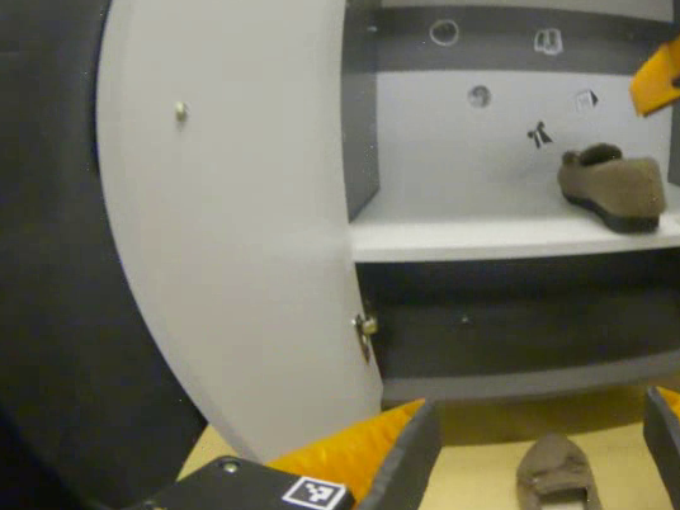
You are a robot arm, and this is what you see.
Question: Range to the point at column 468, row 95? Use a full sentence.
Answer: The range from the camera to the point at column 468, row 95 is 535 mm.

Question: Tell me the distance from the viewpoint to the point at column 267, row 222. Use a full sentence.
Answer: The estimated depth of the point at column 267, row 222 from the camera is 259 mm.

Question: So how far away from us is the point at column 624, row 146 in this picture? Use a full sentence.
Answer: The point at column 624, row 146 appears at a camera distance of 498 mm.

Question: Need the farther of the point at column 353, row 457 and the point at column 561, row 1 from the camera. Use a full sentence.
Answer: Between the point at column 353, row 457 and the point at column 561, row 1, the object deeper in the scene is the point at column 561, row 1.

Question: In the actual world, the point at column 653, row 39 is how far from the point at column 468, row 95? Use a full sentence.
Answer: distance from the point at column 653, row 39 to the point at column 468, row 95 is roughly 337 mm

Question: Depth comparison between the point at column 653, row 39 and the point at column 249, row 90: which is farther? Use a full sentence.
Answer: Of the point at column 653, row 39 and the point at column 249, row 90, the one with the larger depth is the point at column 653, row 39.

Question: I'd like to know the distance between the point at column 624, row 146 and the point at column 561, row 1. Use a full sentence.
Answer: The distance separating the point at column 624, row 146 and the point at column 561, row 1 is roughly 294 mm.

